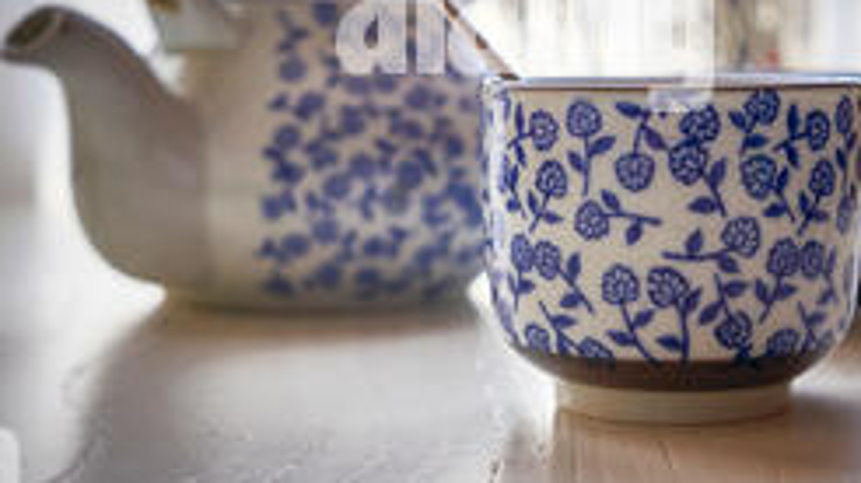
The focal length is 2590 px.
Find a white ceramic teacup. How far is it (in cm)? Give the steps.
Pixel: (673, 236)
Opposite edges: (488, 236), (859, 239)
Apparent span = sqrt((859 - 488)^2 + (239 - 236)^2) = 371 px
Real span: about 9.0 cm
Depth = focal length * real span / apparent span = 2590 * 9.0 / 371 = 62.8 cm
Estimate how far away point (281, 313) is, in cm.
79.0
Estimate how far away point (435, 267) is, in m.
0.787
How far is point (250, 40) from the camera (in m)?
0.783
